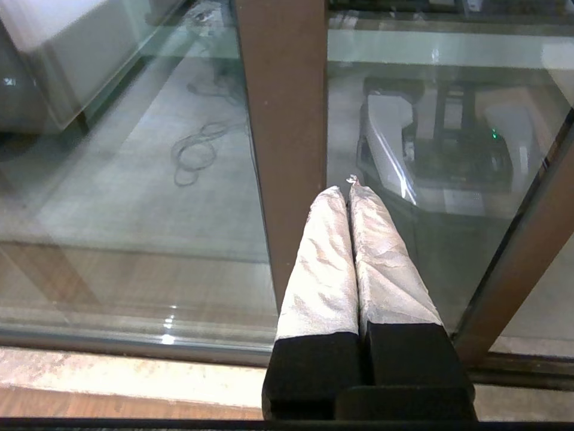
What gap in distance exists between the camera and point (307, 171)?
451 mm

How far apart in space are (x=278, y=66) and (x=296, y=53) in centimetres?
2.0

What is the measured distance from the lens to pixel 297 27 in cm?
33.5

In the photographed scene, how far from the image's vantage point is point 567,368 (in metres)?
0.902

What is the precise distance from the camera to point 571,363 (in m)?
0.894

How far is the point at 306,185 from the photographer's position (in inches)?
18.38

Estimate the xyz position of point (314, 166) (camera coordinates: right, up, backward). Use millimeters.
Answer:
(32, 56, -445)

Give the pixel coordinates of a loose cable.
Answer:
[197, 149]

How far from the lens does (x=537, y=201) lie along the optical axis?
0.537 metres

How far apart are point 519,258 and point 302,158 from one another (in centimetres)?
44.7

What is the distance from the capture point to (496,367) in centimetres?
94.3

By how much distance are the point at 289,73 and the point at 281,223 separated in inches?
8.23

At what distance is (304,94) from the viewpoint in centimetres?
38.1

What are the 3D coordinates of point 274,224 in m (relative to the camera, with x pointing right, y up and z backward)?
(-0.016, -0.012, -0.520)
